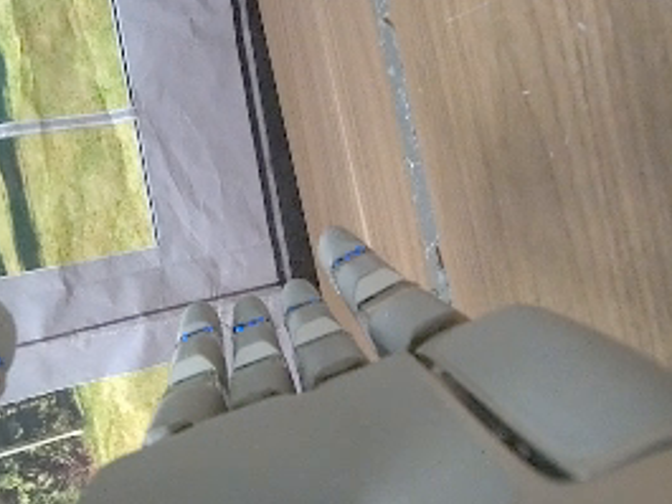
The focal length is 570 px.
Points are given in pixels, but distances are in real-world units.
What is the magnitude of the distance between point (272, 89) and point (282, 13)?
94mm

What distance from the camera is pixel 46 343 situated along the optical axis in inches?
18.11

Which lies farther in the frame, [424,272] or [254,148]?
[254,148]

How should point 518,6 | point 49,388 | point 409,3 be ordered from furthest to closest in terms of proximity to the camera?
point 49,388 → point 409,3 → point 518,6

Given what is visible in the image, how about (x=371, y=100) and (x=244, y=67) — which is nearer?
(x=371, y=100)

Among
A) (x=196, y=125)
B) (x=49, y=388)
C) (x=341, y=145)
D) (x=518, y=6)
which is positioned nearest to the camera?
(x=518, y=6)

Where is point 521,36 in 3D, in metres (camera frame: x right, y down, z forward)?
(0.059, -0.066, 0.206)

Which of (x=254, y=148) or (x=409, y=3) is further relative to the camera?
(x=254, y=148)

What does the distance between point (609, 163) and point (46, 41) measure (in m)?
0.471

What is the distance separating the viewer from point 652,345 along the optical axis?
184 millimetres

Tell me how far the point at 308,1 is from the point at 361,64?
3.95 inches

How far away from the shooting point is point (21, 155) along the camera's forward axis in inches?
18.11

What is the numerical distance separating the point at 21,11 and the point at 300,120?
0.868ft

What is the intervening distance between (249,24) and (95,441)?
39.2cm

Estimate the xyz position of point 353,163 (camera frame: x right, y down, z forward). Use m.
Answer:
(0.008, -0.054, 0.392)

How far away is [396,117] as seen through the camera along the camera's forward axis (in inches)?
12.29

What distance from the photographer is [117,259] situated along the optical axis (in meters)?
0.491

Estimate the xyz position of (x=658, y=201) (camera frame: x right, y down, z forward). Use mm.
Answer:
(84, -12, 171)

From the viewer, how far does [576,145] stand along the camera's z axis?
0.636 feet

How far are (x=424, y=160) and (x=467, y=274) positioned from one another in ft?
0.183

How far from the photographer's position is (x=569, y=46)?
0.188 meters

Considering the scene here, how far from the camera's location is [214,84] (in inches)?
21.10

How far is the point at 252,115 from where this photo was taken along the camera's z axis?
550 mm
